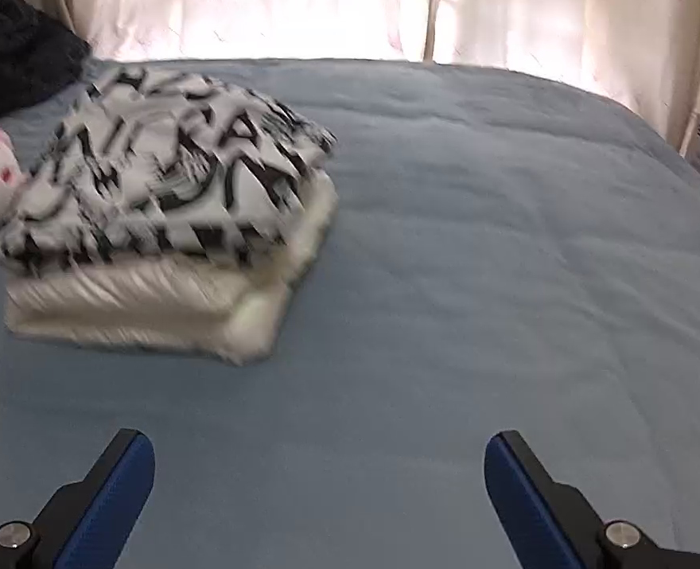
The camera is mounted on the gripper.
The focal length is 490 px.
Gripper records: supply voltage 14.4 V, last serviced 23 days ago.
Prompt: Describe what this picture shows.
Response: A gripper with two jaws is over a wide, soft-covered surface that holds a stack of folded fabric, with light-coloured curtains behind.

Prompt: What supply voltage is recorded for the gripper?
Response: 14.4 V

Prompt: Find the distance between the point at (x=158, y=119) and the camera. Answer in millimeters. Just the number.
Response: 518

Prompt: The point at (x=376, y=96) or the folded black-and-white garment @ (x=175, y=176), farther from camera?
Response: point at (x=376, y=96)

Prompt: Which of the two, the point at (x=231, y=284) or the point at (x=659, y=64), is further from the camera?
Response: point at (x=659, y=64)

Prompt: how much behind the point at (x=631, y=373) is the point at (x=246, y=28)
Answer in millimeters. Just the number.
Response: 844

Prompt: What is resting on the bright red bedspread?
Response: The spread is greyish blue, not red, and a folded stack of soft fabric items rests on it.

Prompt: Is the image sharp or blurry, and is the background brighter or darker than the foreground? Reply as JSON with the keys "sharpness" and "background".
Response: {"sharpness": "blurry", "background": "brighter"}

